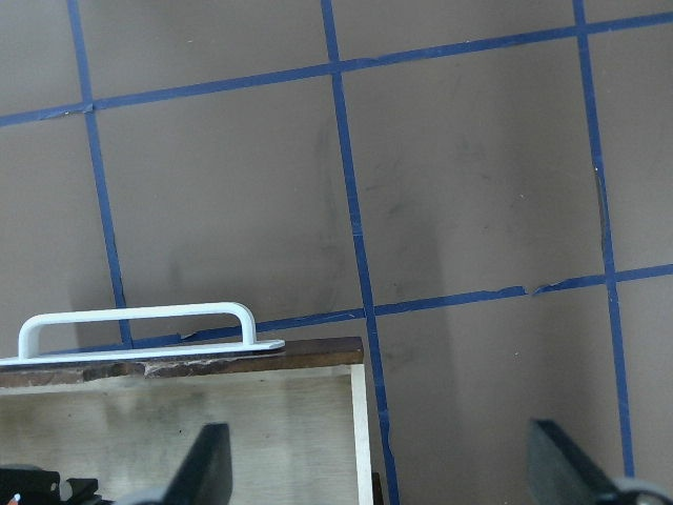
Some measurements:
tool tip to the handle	29.5 cm
